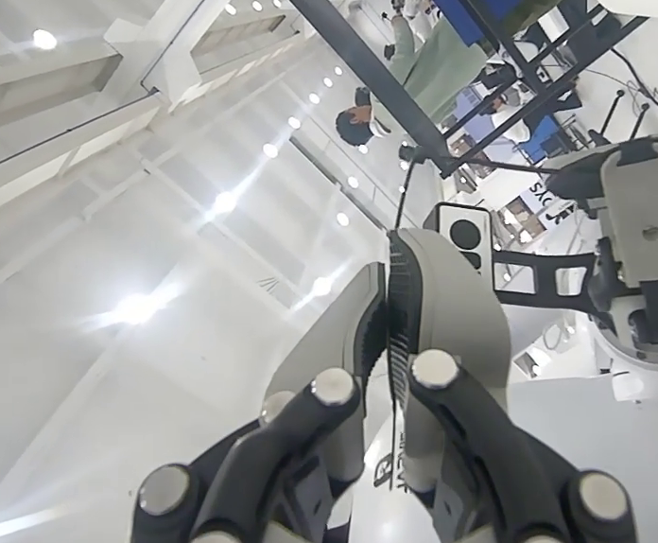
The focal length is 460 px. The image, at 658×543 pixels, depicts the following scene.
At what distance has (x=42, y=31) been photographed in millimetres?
3815

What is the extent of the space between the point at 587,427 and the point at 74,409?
132.68 inches

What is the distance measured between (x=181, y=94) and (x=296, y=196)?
170.3 cm

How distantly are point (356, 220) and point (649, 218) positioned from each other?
6004 millimetres

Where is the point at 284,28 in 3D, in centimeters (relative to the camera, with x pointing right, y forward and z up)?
(-59.9, 680.7, 368.3)

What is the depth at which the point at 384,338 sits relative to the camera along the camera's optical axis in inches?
4.60

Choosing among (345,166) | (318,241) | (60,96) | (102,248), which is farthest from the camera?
(345,166)

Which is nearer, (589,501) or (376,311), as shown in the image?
(589,501)

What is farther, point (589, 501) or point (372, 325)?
point (372, 325)

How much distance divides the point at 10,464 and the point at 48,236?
1.616 metres

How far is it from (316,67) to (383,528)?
23.890ft

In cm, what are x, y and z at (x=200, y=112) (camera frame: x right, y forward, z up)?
(-140.1, 529.0, 183.8)

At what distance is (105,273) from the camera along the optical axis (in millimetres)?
3657

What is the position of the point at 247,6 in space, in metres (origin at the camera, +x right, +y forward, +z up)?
(-1.012, 5.913, 3.491)

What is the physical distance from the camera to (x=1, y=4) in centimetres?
365.2

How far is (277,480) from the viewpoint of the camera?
74 millimetres

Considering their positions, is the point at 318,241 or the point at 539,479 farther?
the point at 318,241

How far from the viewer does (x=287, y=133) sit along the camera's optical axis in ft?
19.698

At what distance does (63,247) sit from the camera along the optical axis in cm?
356.9

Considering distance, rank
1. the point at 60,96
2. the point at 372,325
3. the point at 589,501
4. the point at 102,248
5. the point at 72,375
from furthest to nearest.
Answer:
the point at 60,96
the point at 102,248
the point at 72,375
the point at 372,325
the point at 589,501

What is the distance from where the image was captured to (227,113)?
5527 mm

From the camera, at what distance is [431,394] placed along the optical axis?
0.084m

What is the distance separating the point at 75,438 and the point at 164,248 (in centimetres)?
167.1
